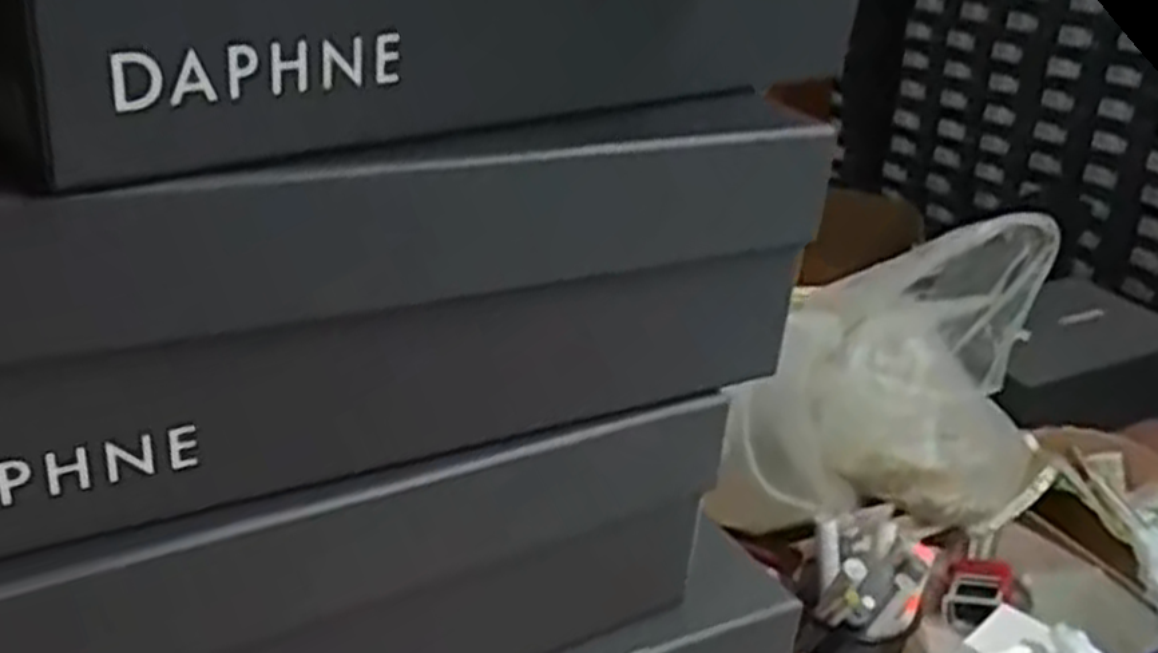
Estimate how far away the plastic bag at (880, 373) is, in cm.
81.0
